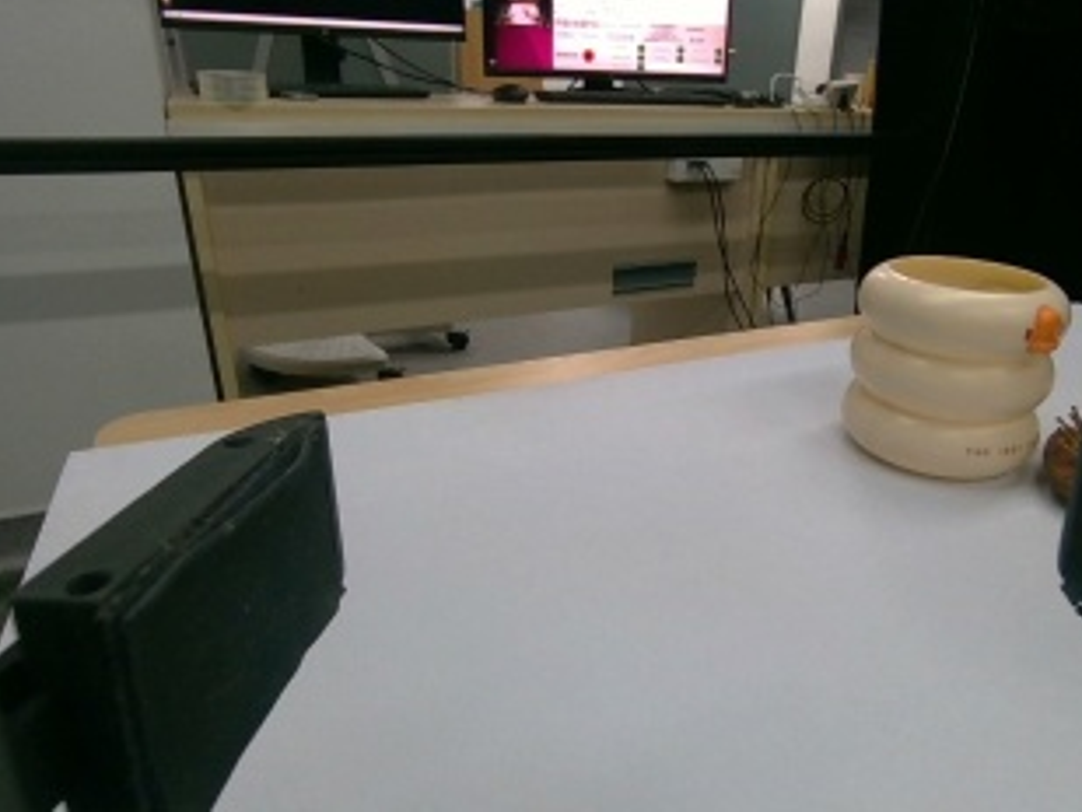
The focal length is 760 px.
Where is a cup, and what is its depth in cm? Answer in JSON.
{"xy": [964, 327], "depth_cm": 35.6}
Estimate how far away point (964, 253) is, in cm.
158.3
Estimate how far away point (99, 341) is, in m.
1.26
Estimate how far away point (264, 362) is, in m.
1.95
